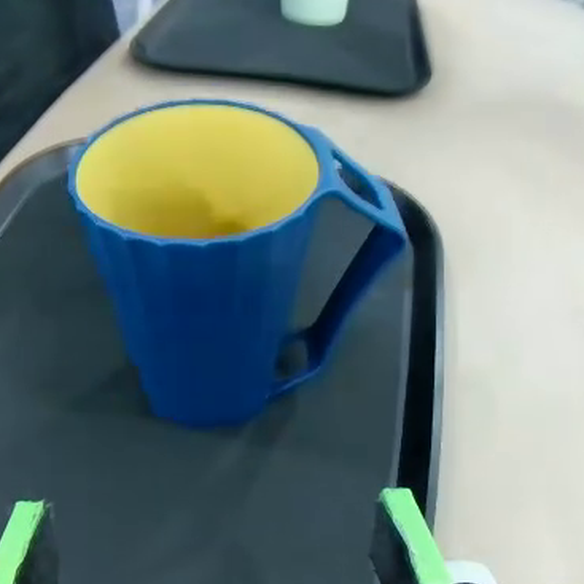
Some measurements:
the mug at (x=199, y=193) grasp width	4.1 inches
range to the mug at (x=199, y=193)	8.2 inches
